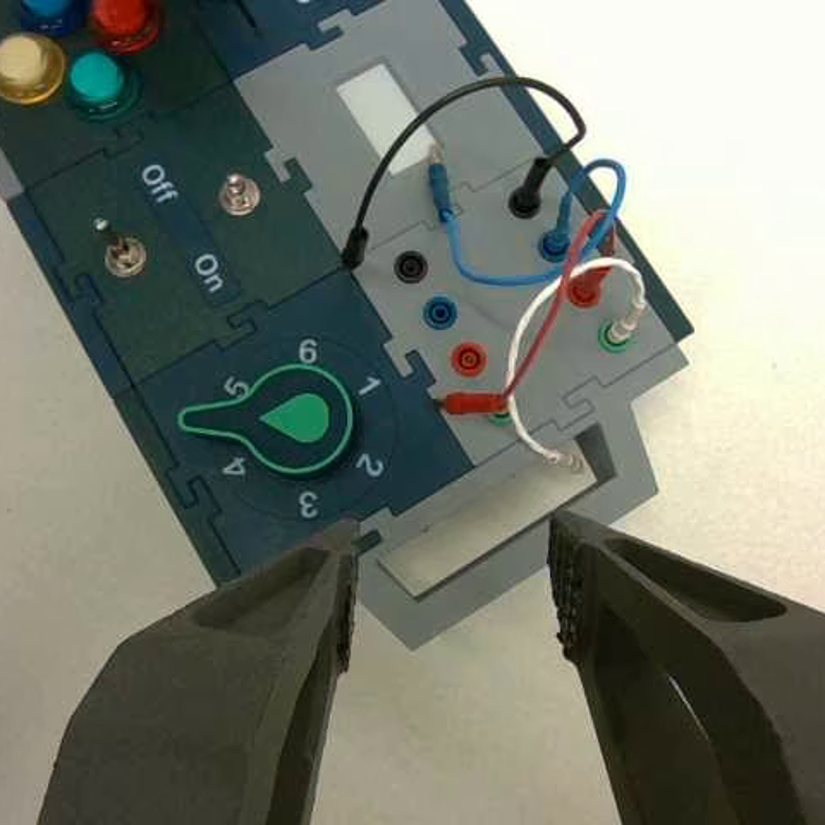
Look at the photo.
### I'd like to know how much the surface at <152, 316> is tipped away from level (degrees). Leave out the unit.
0

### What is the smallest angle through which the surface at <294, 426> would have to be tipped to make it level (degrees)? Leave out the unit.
1

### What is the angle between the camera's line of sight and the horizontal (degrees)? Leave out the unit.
80

